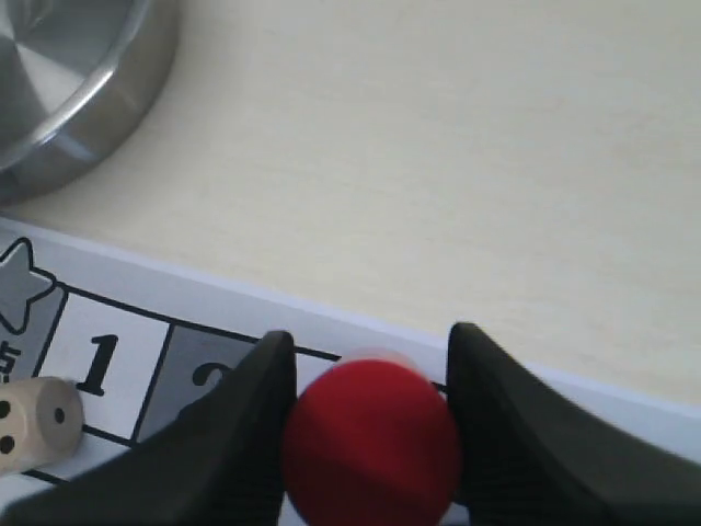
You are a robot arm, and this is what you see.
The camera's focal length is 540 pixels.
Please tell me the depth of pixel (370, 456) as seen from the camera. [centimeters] Approx. 9.8 cm
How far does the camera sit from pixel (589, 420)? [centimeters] Approx. 7.6 cm
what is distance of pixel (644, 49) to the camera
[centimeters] Approx. 21.4 cm
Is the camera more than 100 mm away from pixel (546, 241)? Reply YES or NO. YES
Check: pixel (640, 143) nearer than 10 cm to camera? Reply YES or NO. NO
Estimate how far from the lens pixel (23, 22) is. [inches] Approx. 9.8 in
